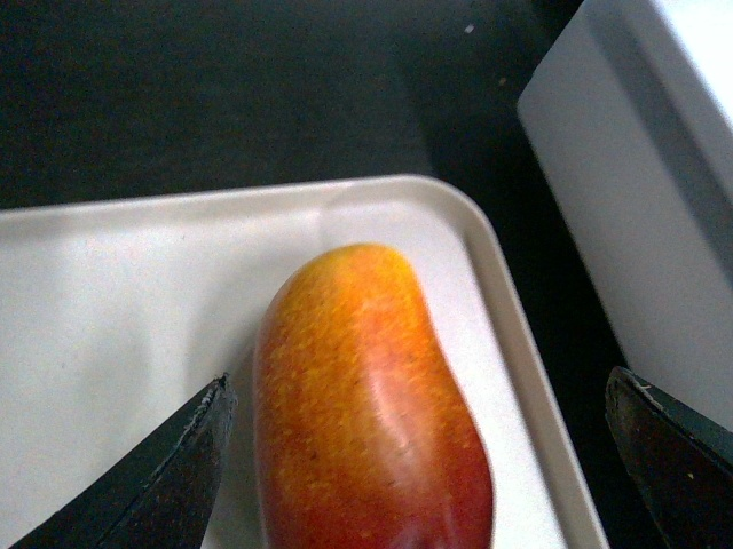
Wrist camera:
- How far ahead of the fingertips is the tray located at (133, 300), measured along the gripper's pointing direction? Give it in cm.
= 6.9
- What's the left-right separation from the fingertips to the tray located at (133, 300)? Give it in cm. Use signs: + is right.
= -9.8
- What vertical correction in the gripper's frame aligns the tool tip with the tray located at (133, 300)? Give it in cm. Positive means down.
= 2.0
